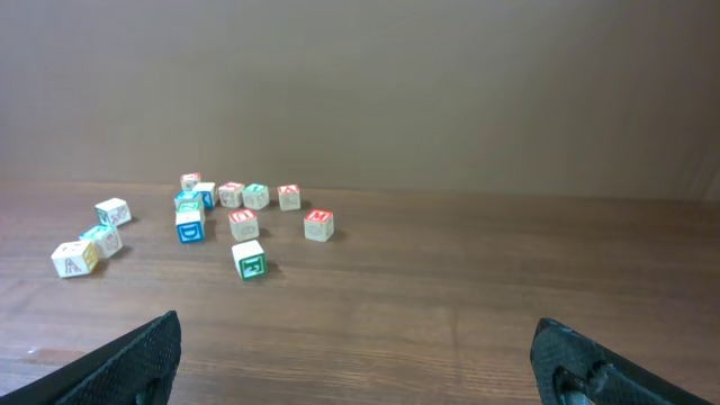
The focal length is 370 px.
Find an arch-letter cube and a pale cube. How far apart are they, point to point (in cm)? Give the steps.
Arch-letter cube: at (73, 257), depth ≈ 40.7 cm
Pale cube: at (114, 212), depth ≈ 51.6 cm
Difference across the image ≈ 5.5 cm
Depth difference = 51.6 - 40.7 = 10.9 cm
Straight-line distance = √(difference across the image² + depth difference²) = √(5.5² + 10.9²) = 12.2 cm
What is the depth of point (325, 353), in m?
0.319
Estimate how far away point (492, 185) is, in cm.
61.8
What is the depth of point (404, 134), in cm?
59.2
